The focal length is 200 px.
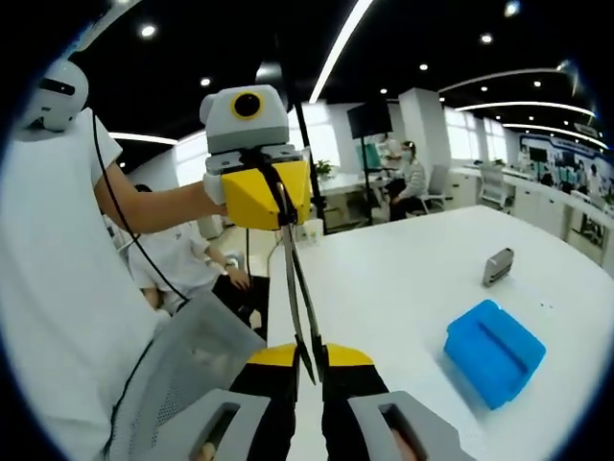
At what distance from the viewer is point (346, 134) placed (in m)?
4.202

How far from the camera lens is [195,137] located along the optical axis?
3.824 metres

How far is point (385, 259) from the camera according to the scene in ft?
1.830

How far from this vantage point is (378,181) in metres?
2.110

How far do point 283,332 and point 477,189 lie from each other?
326.7 centimetres

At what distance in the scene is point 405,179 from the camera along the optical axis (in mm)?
2060

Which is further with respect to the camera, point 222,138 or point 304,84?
point 304,84

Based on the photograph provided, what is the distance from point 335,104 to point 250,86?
4979 millimetres

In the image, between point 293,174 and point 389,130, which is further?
point 389,130

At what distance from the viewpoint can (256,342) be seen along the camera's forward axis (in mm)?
339

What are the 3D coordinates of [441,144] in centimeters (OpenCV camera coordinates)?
(281.5, -217.4, 324.2)

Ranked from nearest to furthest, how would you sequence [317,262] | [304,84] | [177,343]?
[177,343]
[317,262]
[304,84]

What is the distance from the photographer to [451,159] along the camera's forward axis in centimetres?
339.8

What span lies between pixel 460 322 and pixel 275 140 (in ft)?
1.156

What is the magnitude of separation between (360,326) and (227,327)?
23.9 centimetres

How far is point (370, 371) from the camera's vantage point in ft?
0.234

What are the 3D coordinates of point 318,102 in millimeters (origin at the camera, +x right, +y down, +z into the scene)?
(197, -3350, 3847)

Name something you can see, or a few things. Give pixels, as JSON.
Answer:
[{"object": "tweezers", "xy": [291, 279]}]
